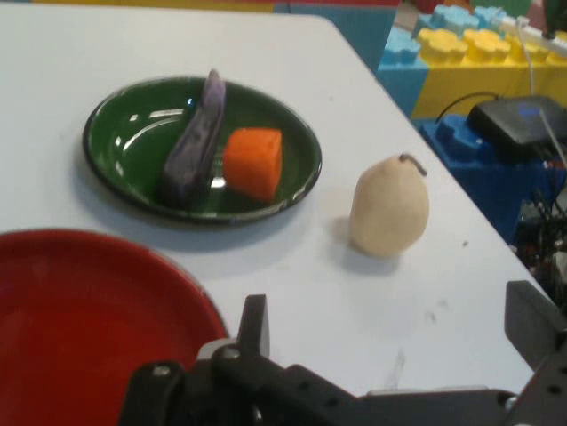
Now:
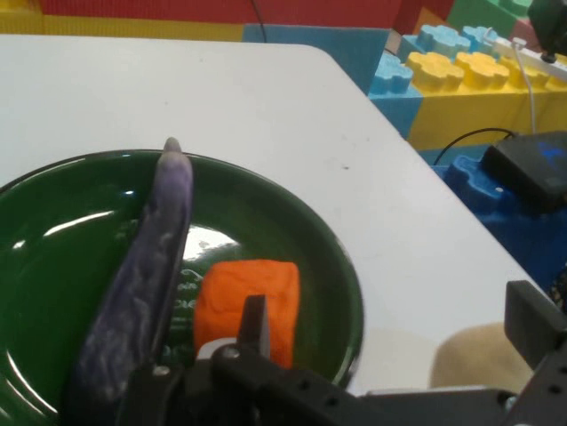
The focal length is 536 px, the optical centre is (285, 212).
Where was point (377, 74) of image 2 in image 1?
[387, 47]
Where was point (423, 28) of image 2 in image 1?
[437, 7]
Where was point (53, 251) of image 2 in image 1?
[144, 130]
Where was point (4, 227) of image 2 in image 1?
[117, 114]
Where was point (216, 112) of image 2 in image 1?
[244, 60]
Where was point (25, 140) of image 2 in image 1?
[121, 72]
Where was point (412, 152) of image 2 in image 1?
[382, 92]
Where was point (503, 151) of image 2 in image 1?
[485, 110]
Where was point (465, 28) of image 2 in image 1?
[477, 8]
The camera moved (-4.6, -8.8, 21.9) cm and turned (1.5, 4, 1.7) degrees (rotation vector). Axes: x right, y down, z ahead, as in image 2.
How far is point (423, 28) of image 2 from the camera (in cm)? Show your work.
Match in image 1: (437, 7)
Lens distortion: small
Without the rotation = (437, 7) rotated by (-1.5, -4, -1.7) degrees = (390, 22)
Shift in x = 390 − 423 = -33 px
Pixels from centre = 390 − 285 = 105 px
Depth = (focal length × move right − pixels from centre × move ahead) ÷ shift = (536 × (-4.6) − 105 × 21.9) ÷ (-33) = (-2465.6 − 2299.5) ÷ (-33) = -4765.1 ÷ (-33) = 144.4 cm
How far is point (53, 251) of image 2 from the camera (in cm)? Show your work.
Match in image 1: (144, 130)
Lens distortion: small
Without the rotation = (144, 130) rotated by (-1.5, -4, -1.7) degrees = (102, 148)
Shift in y = 148 − 251 = -103 px
Pixels from centre = 148 − 212 = -64 px
Depth = (focal length × move down − pixels from centre × move ahead) ÷ shift = (536 × (-8.8) − (-64) × 21.9) ÷ (-103) = (-4716.8 − (-1401.6)) ÷ (-103) = -3315.2 ÷ (-103) = 32.2 cm
